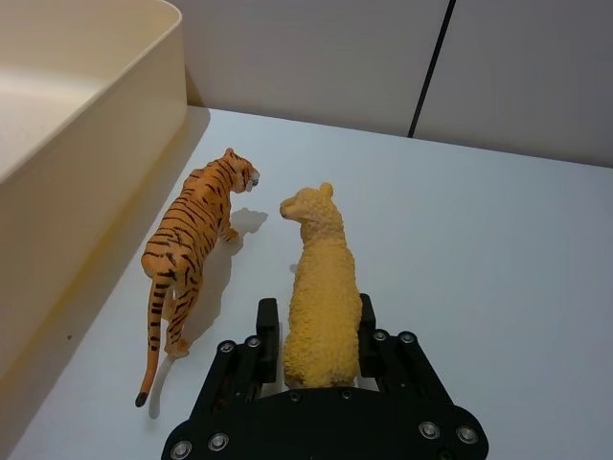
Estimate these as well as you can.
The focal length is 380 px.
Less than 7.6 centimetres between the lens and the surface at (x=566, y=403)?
No
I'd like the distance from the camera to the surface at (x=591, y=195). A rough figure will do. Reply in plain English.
About 28 centimetres.
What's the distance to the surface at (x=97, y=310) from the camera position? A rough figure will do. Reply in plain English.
It's about 18 centimetres away.
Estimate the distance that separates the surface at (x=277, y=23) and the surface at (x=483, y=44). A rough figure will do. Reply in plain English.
Best guess: 15 centimetres.
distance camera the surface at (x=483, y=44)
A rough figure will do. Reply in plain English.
It's about 26 centimetres away.
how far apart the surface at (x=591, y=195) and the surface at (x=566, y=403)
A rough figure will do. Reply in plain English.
Estimated: 18 centimetres.
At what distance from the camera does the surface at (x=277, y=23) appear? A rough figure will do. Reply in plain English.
About 27 centimetres.
